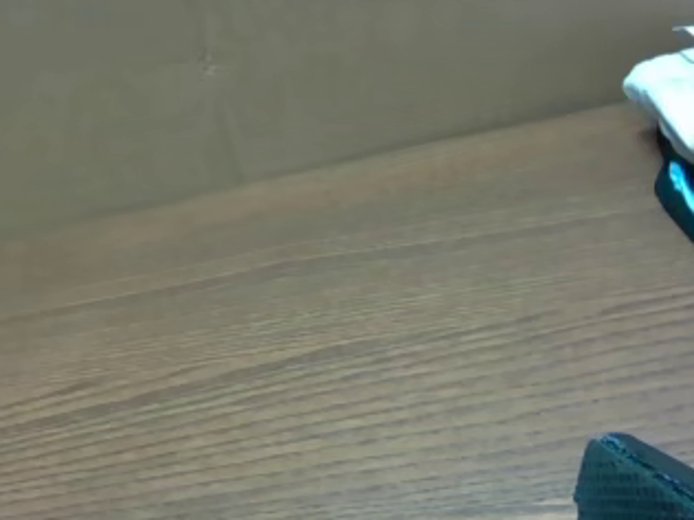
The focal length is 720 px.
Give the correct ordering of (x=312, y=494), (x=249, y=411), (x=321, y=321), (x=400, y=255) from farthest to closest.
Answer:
1. (x=400, y=255)
2. (x=321, y=321)
3. (x=249, y=411)
4. (x=312, y=494)

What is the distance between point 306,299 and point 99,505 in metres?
0.179

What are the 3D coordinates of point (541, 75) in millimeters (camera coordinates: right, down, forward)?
(156, -151, 598)

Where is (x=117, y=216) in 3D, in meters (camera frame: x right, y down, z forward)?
(-0.215, -0.041, 0.646)

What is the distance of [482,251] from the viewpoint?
0.469m

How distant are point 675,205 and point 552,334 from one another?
0.131 meters

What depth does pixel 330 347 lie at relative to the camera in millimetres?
416

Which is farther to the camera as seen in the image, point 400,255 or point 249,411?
point 400,255

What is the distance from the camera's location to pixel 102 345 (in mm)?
467

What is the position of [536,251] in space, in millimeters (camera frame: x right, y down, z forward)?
(114, -6, 456)

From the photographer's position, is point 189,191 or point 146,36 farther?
point 189,191

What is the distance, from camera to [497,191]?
52.8 cm

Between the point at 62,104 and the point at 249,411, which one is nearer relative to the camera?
the point at 249,411

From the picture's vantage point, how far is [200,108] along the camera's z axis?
599mm

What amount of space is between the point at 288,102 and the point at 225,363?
26.4cm

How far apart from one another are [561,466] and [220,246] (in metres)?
0.312

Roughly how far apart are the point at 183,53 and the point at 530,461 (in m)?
0.414

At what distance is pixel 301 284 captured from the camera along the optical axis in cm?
48.0

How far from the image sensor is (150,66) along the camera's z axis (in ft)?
1.888

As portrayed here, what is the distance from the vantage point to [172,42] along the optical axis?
1.850 ft

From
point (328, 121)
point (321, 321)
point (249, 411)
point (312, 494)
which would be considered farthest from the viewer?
point (328, 121)

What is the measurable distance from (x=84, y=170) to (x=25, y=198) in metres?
0.071

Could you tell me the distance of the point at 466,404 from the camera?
360 millimetres
